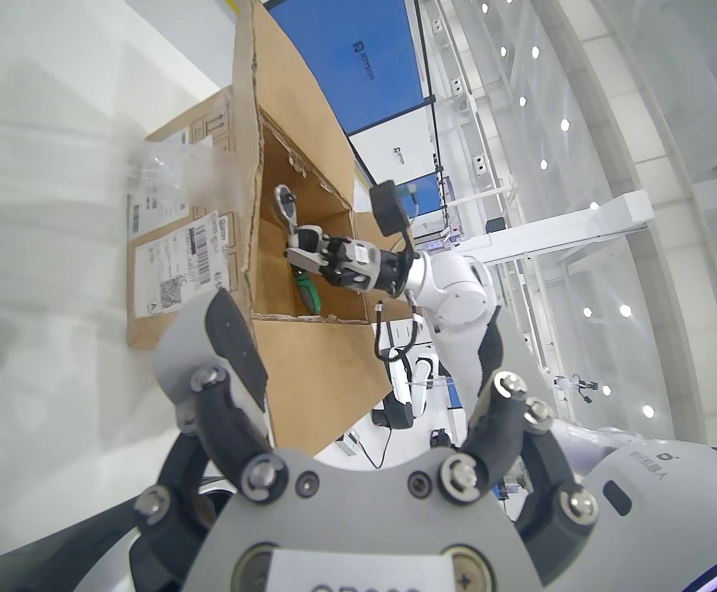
nearer the camera? point (611,273) or point (410,118)
Options: point (611,273) | point (410,118)
Answer: point (410,118)
Find the distance between point (575,320) and point (338,163).
Options: 689cm | 179cm | 440cm | 280cm
Answer: 689cm
Work out how far point (308,217) is from point (88,223).
Options: 70cm | 34cm
Answer: 34cm
dist point (410,118) to point (611,273)?
Options: 449cm | 1015cm | 299cm | 675cm
Answer: 449cm
What's the camera depth reading for point (308,217)?
Options: 28cm | 53cm
Answer: 53cm
